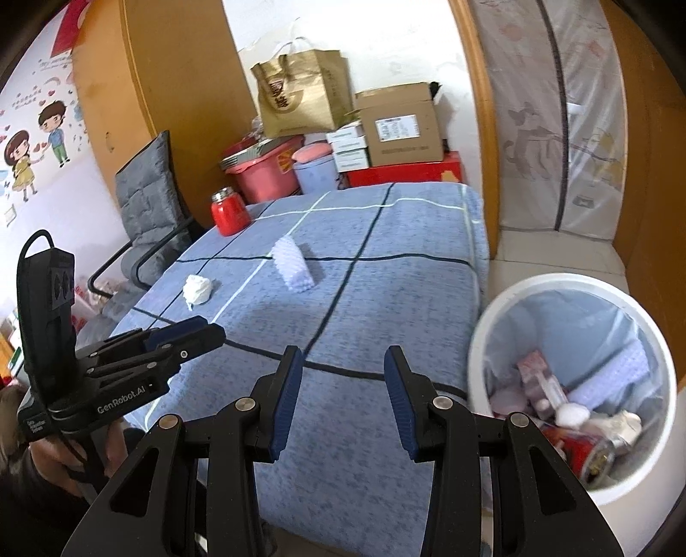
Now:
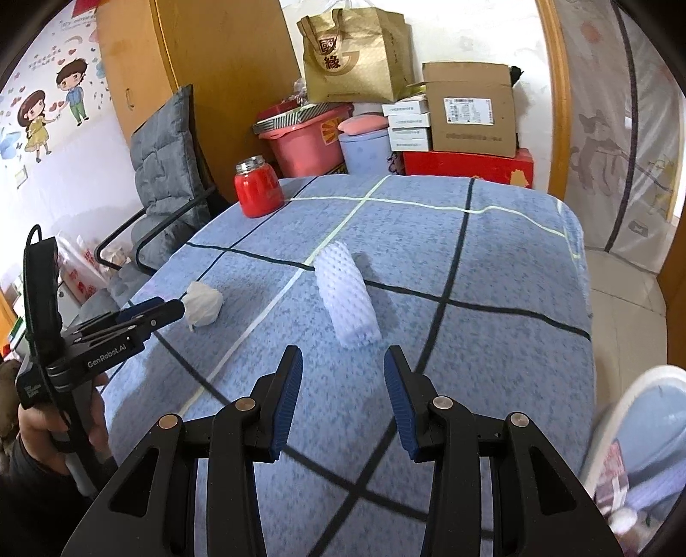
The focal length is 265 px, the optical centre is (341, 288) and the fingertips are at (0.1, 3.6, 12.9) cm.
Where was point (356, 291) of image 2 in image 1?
[299, 263]
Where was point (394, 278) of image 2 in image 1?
[325, 253]
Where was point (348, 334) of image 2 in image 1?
[294, 287]
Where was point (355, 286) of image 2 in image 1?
[298, 261]
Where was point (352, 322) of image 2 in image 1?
[297, 279]
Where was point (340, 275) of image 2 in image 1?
[289, 257]
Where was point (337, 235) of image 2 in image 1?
[288, 236]
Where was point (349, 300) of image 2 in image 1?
[294, 268]
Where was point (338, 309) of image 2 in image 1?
[288, 275]
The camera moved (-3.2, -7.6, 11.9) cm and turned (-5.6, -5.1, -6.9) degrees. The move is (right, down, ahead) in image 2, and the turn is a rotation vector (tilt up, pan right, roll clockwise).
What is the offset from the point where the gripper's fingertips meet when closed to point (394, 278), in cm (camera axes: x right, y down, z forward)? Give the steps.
Same point in image 1: (325, 253)
Lens distortion: small
Without the rotation = (325, 253) rotated by (5.6, 5.1, 6.9) degrees = (354, 226)
Parallax in y = 226 - 278 = -52 px
Pixels from centre = 226 - 288 = -62 px
Depth = (focal length × move down - pixels from centre × move ahead) / parallax = (265 × (-7.6) - (-62) × 11.9) / (-52) = (-2014 - (-737.8)) / (-52) = -1276.2 / (-52) = 24.5 cm
Right of the camera = (x - centre x) × depth / focal length = (394 - 341) × 24.5 / 265 = 4.9 cm
Down from the camera = (y - centre y) × depth / focal length = (278 - 288) × 24.5 / 265 = -0.9 cm
Offset = (right, down, depth) - fingertips = (4.9, -0.9, 24.5) - (0.1, 3.6, 12.9) = (4.8, -4.5, 11.6) cm
Would closing now pinch that exact spot? no
